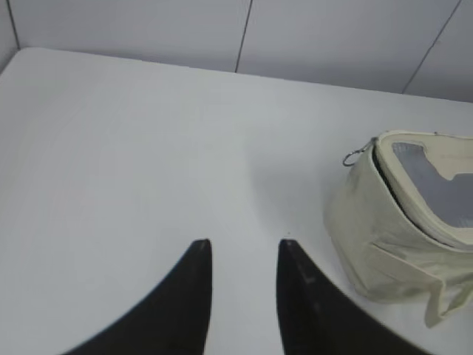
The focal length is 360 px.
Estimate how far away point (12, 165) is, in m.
0.428
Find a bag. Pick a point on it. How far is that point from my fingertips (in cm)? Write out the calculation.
Where the fingertips would meet: at (244, 273), depth ~ 12.0 cm
Bag: at (397, 218), depth ~ 33.8 cm
Forward = object depth - fingertip depth = 33.8 - 12.0 = 21.8 cm
Right of the fingertips ~ 14.6 cm
Down from the fingertips ~ 1.3 cm
Straight-line distance = sqrt(forward**2 + right**2 + down**2) = sqrt(21.8**2 + 14.6**2 + 1.3**2) = 26.3 cm
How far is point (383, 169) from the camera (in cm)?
35.3
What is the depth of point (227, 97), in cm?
59.3
